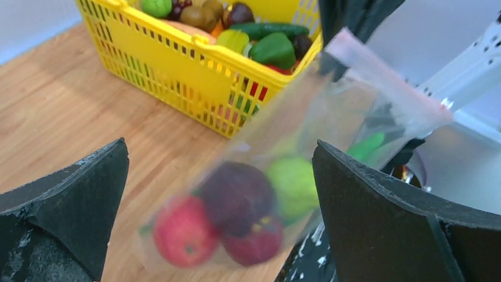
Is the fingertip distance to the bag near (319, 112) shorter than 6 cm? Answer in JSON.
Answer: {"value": false}
